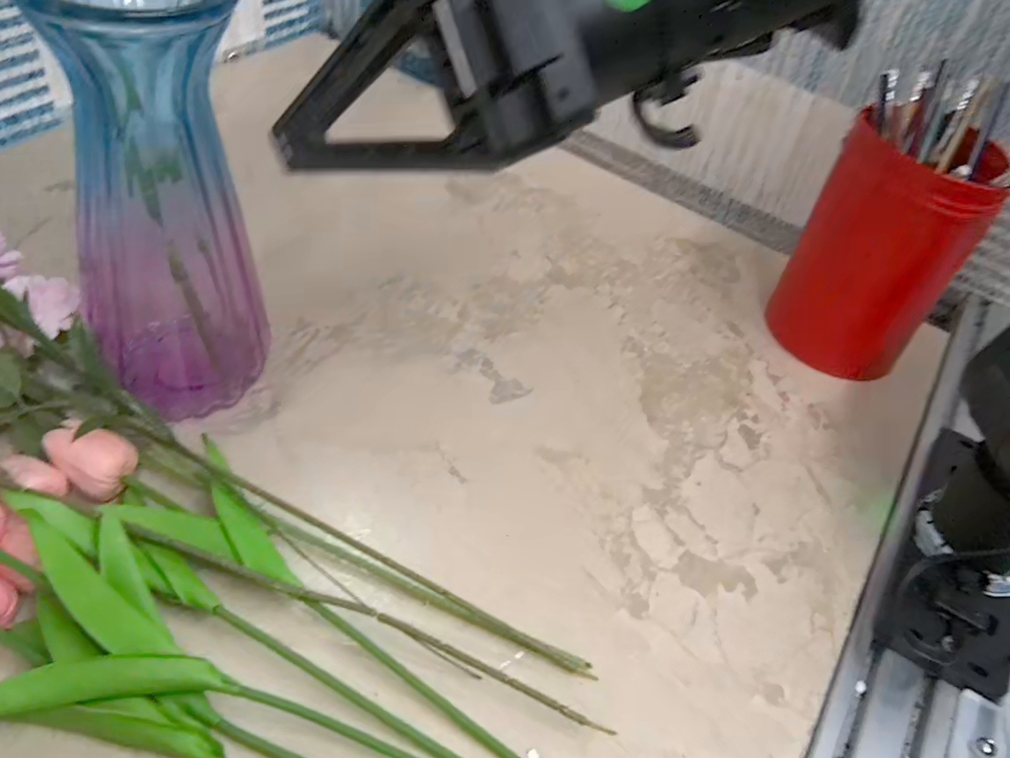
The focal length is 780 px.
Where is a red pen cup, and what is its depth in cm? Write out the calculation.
Location: (894, 231)
Edge pixels: (813, 212), (951, 278)
Size in the image = √((951 − 813)² + (278 − 212)²) = 153 px
Real size ≈ 10.1 cm
Distance = focal length × real size / size in the image = 780 × 10.1 / 153 = 51.5 cm
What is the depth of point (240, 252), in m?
0.438
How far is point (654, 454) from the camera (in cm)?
51.4
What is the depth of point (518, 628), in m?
0.414
